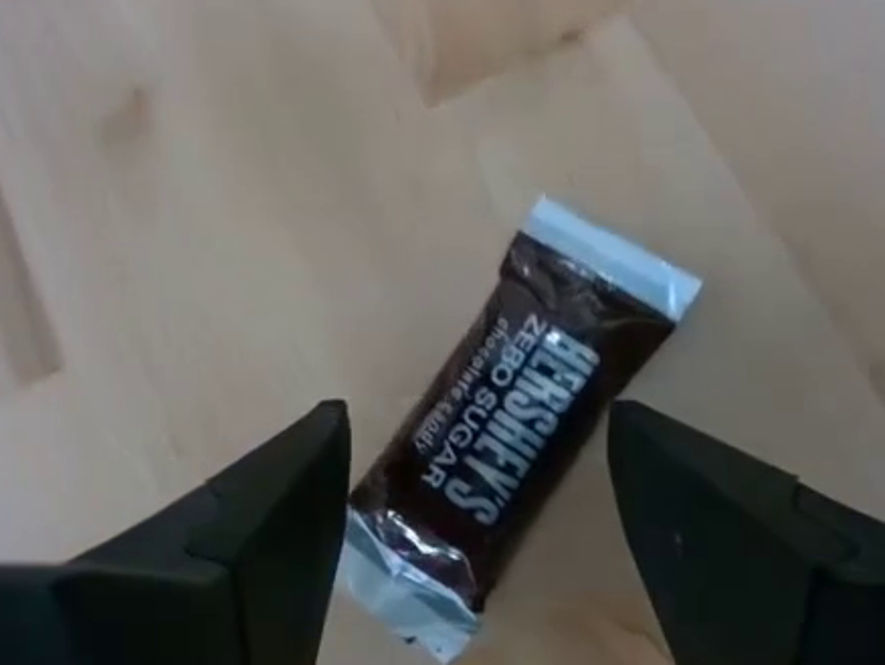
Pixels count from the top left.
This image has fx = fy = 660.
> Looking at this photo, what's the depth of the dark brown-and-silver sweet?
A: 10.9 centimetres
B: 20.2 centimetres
A
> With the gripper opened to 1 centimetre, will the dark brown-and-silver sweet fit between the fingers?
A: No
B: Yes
A
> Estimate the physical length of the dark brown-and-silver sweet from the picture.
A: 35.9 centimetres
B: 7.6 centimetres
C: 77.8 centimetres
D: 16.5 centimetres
B
